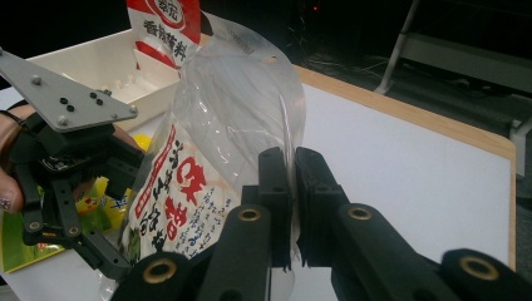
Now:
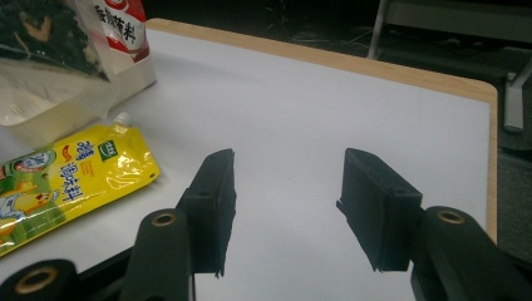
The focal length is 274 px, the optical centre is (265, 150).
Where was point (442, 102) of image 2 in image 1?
[465, 152]
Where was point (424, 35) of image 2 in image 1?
[436, 73]
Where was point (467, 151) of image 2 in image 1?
[489, 205]
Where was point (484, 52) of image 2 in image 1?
[492, 96]
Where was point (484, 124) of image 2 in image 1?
[505, 180]
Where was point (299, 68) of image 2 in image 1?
[330, 101]
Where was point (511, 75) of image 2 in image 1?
[516, 123]
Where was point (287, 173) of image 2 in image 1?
hidden
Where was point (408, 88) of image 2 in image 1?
[433, 134]
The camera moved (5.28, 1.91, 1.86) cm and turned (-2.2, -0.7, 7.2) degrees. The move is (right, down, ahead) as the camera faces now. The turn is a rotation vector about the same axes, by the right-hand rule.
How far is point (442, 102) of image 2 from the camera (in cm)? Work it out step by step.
Same point in image 1: (465, 152)
Lens distortion: small
Corrected for the turn = (465, 152) rotated by (2.2, 0.7, -7.2) degrees = (469, 116)
Shift in x = 469 - 442 = 27 px
Pixels from centre = 469 - 265 = 204 px
Depth = (focal length × move right - pixels from centre × move ahead) / shift = (274 × 5.28 - 204 × 1.86) / 27 = (1446.72 - 379.44) / 27 = 1067.28 / 27 = 39.5 cm
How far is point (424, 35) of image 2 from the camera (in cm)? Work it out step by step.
Same point in image 1: (436, 73)
Lens distortion: small
Corrected for the turn = (436, 73) rotated by (2.2, 0.7, -7.2) degrees = (431, 39)
Shift in x = 431 - 424 = 7 px, too small to triangulate
Depth by eye ≈ 181.7 cm
